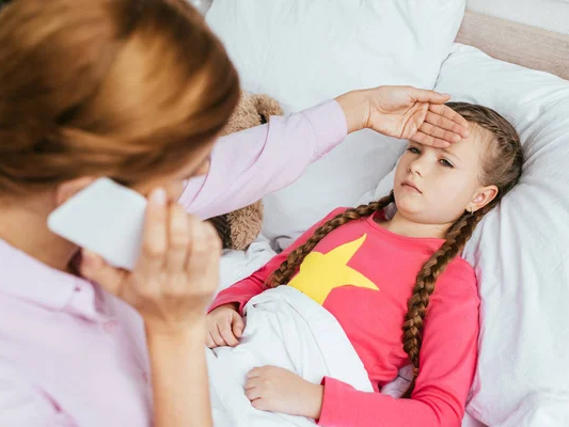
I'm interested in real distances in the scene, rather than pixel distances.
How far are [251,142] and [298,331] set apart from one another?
0.35 meters

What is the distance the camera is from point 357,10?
58.3 inches

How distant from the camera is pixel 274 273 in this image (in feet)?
4.06

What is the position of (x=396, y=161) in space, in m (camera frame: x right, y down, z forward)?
(0.28, -0.13, 1.44)

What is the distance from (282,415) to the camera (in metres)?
0.94

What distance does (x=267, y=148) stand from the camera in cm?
106

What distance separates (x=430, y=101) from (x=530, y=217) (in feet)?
0.98

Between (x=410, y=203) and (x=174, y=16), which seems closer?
(x=174, y=16)

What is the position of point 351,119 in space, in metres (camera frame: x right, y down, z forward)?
(0.13, -0.18, 1.14)

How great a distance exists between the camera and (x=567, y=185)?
41.6 inches

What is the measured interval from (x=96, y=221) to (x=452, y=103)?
0.94 meters

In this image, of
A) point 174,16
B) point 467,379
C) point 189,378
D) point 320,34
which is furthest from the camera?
point 320,34

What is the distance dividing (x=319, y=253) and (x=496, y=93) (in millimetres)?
531

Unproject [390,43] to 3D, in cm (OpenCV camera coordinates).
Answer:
(26, -42, 145)

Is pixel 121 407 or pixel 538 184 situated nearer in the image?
pixel 121 407

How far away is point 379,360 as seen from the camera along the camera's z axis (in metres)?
1.10

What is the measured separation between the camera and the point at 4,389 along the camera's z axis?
0.55m

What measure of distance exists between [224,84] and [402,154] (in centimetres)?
86

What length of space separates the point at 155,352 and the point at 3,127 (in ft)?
0.88

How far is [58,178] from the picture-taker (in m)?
0.53

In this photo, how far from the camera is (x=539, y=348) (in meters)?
0.92

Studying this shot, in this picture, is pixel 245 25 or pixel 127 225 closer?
pixel 127 225

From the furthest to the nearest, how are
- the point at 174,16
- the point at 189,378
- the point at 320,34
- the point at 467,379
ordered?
the point at 320,34
the point at 467,379
the point at 189,378
the point at 174,16
